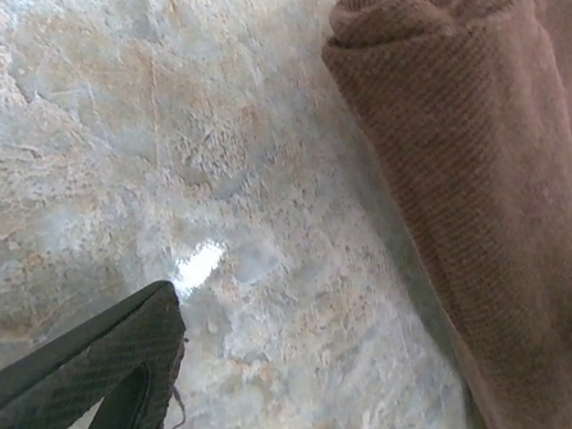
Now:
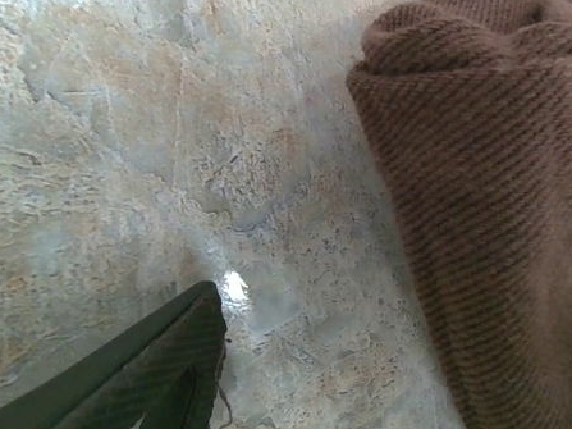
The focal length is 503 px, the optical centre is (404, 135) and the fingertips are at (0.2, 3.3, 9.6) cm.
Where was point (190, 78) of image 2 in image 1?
[160, 70]
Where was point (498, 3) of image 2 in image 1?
out of view
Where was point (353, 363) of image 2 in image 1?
[329, 301]
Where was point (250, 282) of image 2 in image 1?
[233, 241]
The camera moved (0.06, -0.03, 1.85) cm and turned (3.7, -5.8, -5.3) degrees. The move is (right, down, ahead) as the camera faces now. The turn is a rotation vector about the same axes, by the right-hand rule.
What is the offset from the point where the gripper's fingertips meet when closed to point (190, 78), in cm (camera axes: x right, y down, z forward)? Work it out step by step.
In image 1: (160, 70)
Lens distortion: small
Corrected for the turn = (160, 70) rotated by (-3.7, 5.8, 5.3) degrees = (227, 86)
Disparity in x = 227 - 190 = 37 px
Pixels from centre = 227 - 404 = -177 px
Depth = (focal length * move right - pixels from centre * move ahead) / disparity = (503 * 0.06 - (-177) * 1.85) / 37 = (30.18 - (-327.45)) / 37 = 357.63 / 37 = 9.7 cm
Right of the camera = (x - centre x) * depth / focal length = (190 - 404) * 9.7 / 503 = -4.1 cm
Down from the camera = (y - centre y) * depth / focal length = (78 - 135) * 9.7 / 503 = -1.1 cm
Offset = (right, down, depth) - fingertips = (-4.1, -1.1, 9.7) - (0.2, 3.3, 9.6) = (-4.3, -4.4, 0.1) cm
Would closing now pinch that exact spot? no
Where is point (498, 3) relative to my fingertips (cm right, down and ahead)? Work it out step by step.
In image 1: out of view, so can't triangulate
Depth ~ 11.5 cm
Right of the camera = (x - centre x) * depth / focal length = (498 - 404) * 11.5 / 503 = 2.1 cm
Down from the camera = (y - centre y) * depth / focal length = (3 - 135) * 11.5 / 503 = -3.0 cm
Offset = (right, down, depth) - fingertips = (2.1, -3.0, 11.5) - (0.2, 3.3, 9.6) = (1.9, -6.3, 1.9) cm
Would closing now pinch that exact spot? no
